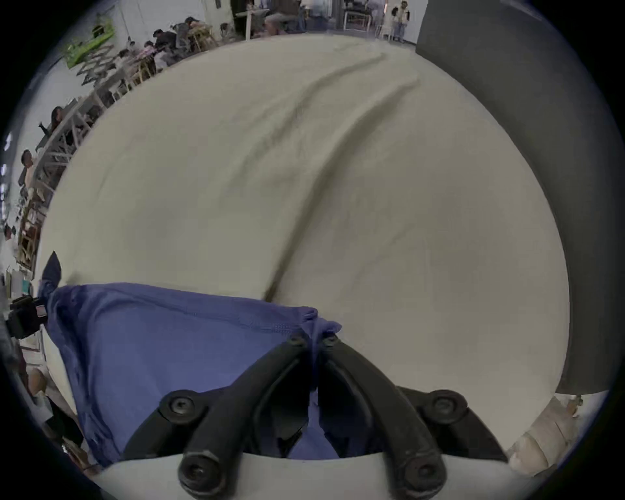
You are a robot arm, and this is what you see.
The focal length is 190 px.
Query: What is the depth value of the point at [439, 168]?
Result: Depth: 18.0cm.
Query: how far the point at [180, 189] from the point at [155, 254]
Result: About 10.8cm.
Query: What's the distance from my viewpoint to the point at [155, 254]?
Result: 20.5cm, roughly.
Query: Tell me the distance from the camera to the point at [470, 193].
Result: Looks like 17.1cm.
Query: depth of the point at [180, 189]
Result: The camera is 17.8cm from the point at [180, 189].
